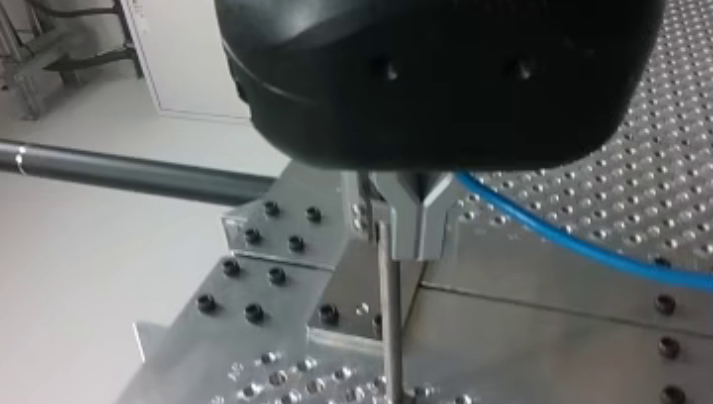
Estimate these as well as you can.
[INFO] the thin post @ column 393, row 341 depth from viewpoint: 0.25 meters
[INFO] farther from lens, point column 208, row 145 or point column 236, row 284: point column 208, row 145
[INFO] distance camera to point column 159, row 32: 1.77 meters
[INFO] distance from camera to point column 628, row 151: 0.44 meters
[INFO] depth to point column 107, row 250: 1.47 meters
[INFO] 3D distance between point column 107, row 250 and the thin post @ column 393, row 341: 1.37 meters
